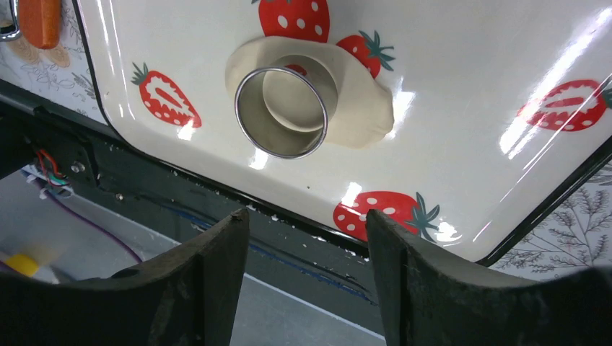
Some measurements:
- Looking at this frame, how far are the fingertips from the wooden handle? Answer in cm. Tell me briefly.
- Looks like 25.9 centimeters.
